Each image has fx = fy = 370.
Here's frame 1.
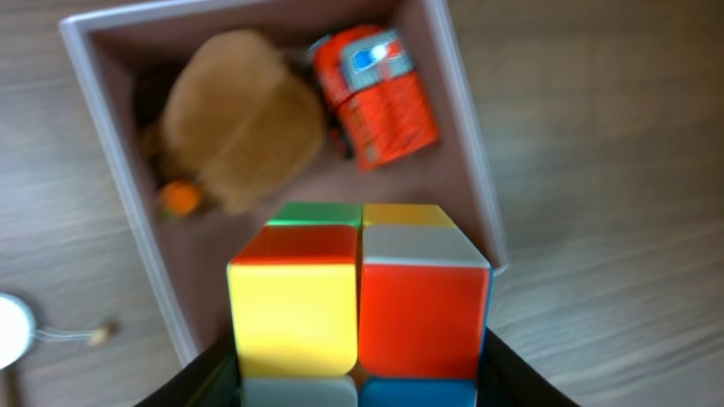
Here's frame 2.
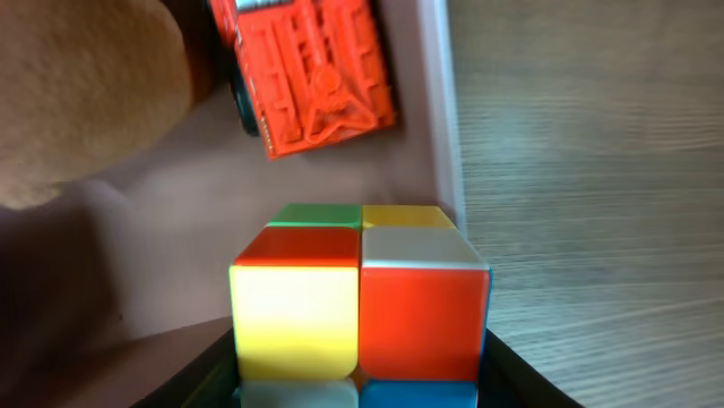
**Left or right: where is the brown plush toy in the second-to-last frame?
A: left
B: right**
A

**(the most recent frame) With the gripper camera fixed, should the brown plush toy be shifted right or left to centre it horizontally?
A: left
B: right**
B

